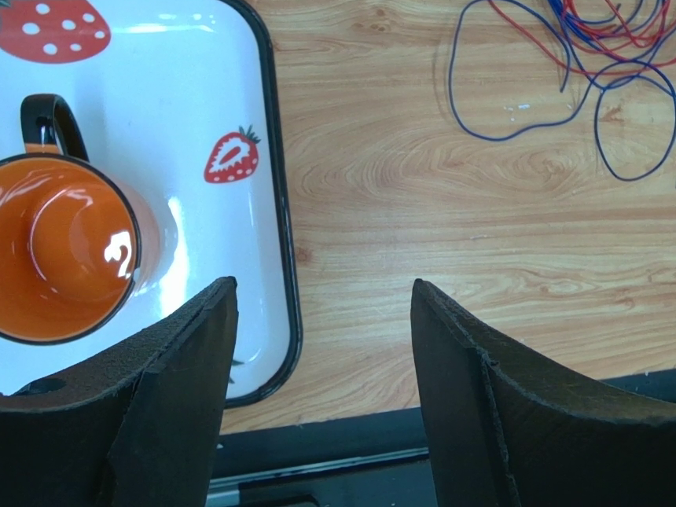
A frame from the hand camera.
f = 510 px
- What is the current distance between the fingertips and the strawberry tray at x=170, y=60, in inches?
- 9.4 inches.
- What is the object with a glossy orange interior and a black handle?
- It is a mug.
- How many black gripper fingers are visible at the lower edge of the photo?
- Two
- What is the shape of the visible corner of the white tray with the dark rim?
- Rounded
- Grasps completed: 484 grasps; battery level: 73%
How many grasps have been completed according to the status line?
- 484 grasps
